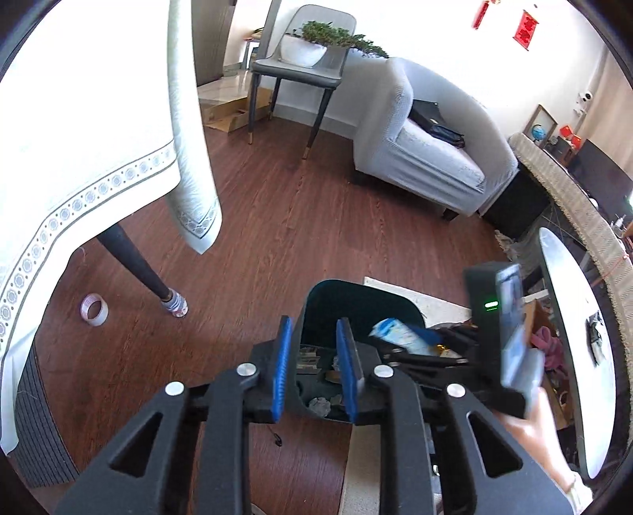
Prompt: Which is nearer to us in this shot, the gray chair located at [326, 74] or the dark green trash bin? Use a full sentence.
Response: Between the gray chair located at [326, 74] and the dark green trash bin, the one that comes first in depth is the dark green trash bin.

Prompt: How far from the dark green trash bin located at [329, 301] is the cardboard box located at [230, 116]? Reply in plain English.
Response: Straight-line distance, the cardboard box located at [230, 116] to the dark green trash bin located at [329, 301]: 131.6 centimeters.

